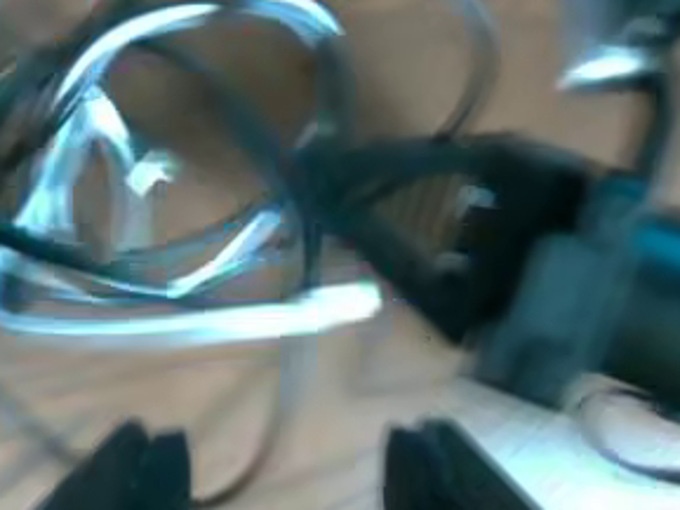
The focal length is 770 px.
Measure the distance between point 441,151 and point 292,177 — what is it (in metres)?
0.053

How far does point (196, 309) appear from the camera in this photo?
0.353 meters

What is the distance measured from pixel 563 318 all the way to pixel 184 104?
0.776 ft

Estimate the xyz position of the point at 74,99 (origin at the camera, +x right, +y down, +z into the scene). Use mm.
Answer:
(-119, -69, 328)

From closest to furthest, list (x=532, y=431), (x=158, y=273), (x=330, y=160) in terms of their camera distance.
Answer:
(x=330, y=160) → (x=158, y=273) → (x=532, y=431)

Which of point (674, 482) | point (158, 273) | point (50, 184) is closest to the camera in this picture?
point (50, 184)

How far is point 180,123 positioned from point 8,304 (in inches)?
4.81

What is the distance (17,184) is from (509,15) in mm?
432

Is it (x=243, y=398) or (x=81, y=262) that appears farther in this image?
(x=243, y=398)

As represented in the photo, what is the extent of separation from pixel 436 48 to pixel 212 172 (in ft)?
0.736

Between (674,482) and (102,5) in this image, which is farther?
(674,482)

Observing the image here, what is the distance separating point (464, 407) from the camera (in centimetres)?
46.9

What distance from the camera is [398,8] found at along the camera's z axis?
50.6 centimetres

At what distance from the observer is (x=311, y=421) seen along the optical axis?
388 millimetres

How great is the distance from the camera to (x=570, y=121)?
2.089 feet

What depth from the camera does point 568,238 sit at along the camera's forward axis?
0.200 meters

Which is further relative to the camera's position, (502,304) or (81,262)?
(81,262)

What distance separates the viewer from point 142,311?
33.4 centimetres

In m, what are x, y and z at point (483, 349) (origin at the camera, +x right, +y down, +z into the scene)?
(0.036, 0.024, 0.203)

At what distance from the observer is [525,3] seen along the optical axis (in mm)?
625

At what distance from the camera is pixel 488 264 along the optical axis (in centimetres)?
21.9

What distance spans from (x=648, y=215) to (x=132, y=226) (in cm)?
21.7

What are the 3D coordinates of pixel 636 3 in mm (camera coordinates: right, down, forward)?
(83, -71, 214)
